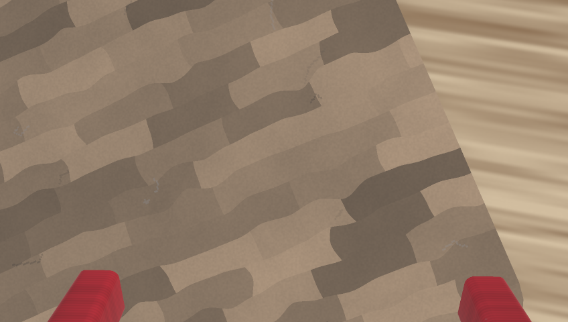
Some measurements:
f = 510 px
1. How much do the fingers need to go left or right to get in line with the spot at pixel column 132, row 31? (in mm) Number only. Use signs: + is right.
-51
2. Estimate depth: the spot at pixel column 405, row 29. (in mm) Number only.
155
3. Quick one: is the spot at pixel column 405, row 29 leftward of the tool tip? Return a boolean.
false
